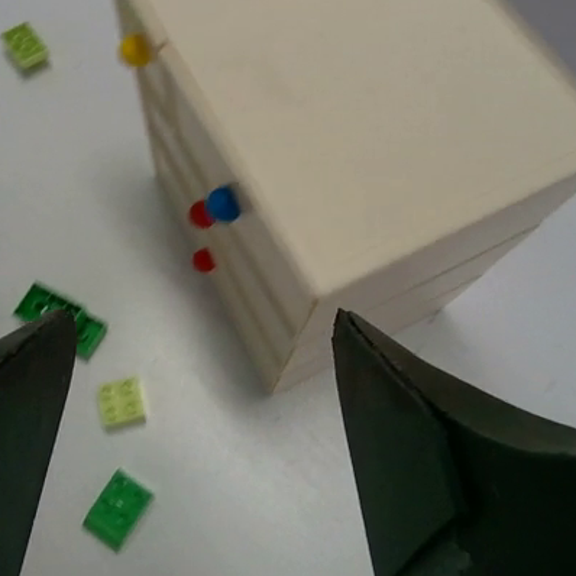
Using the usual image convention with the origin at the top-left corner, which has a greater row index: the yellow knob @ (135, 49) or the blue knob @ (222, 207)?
the blue knob
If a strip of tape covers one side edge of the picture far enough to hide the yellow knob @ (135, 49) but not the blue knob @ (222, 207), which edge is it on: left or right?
left
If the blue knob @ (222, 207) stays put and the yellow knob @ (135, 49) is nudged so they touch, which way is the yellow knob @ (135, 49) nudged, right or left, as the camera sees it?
right
